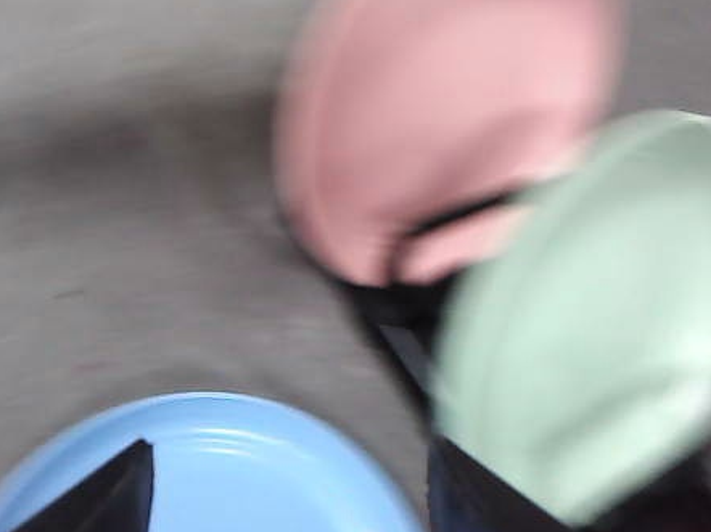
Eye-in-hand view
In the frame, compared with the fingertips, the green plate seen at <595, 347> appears higher.
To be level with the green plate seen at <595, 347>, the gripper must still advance 20.3 cm.
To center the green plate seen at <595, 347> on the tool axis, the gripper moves 14.3 cm to the right and 7.7 cm down.
